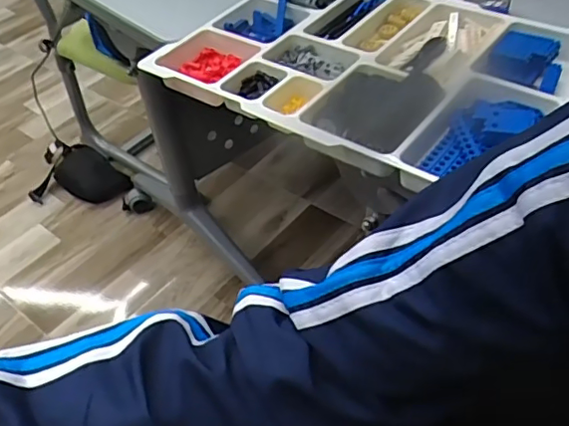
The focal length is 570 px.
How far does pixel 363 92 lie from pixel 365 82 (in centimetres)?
1.0

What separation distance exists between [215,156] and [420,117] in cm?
67.1

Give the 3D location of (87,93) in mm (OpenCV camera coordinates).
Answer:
(-543, -331, 1565)

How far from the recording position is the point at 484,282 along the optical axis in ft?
0.840

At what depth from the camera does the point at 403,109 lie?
490 millimetres

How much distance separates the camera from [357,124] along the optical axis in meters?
0.491

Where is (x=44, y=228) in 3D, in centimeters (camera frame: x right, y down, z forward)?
(-56.2, 3.6, 133.6)

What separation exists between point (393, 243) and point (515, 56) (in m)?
0.323

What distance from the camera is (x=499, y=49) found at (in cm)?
53.7

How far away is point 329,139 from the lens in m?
0.467

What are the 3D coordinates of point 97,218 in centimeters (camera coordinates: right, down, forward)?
(-43.6, 1.3, 132.8)

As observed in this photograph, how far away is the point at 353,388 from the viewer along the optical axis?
0.299 meters

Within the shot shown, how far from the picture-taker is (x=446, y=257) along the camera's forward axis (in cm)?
26.3

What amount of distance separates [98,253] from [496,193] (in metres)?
1.153

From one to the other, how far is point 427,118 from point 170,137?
1.969 ft

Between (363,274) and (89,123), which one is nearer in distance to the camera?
(363,274)

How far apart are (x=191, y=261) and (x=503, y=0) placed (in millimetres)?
829

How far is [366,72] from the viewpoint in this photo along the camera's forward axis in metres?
0.513

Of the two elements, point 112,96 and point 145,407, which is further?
point 112,96

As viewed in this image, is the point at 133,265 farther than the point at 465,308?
Yes

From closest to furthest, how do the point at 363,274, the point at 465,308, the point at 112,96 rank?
the point at 465,308, the point at 363,274, the point at 112,96

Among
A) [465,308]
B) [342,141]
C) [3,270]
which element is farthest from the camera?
[3,270]

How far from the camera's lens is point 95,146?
1.447 meters
